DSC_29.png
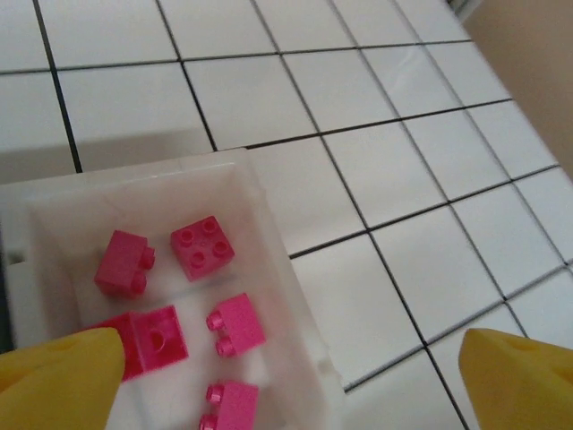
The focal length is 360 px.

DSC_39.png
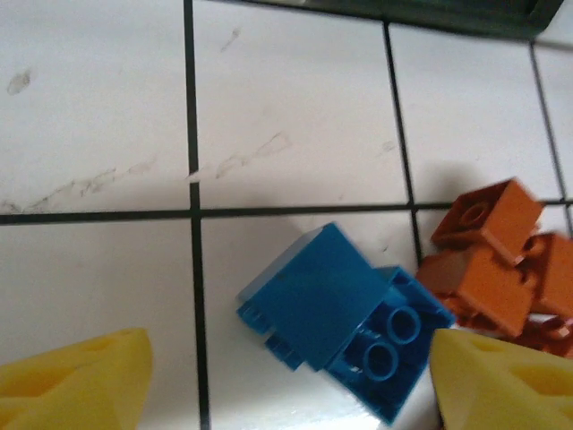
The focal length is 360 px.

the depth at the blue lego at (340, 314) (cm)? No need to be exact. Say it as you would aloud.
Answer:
Twelve centimetres.
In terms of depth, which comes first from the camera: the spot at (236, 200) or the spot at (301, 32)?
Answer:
The spot at (236, 200).
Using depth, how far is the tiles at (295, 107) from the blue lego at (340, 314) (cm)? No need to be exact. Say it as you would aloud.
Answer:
Nine centimetres.
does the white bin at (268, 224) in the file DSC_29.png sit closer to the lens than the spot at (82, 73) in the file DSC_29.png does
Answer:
Yep.
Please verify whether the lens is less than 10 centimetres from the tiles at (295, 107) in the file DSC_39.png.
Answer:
Nope.
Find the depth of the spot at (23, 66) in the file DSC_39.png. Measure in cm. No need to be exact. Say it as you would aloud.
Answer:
Thirteen centimetres.
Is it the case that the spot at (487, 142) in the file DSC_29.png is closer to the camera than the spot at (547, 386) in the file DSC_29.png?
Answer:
Nope.
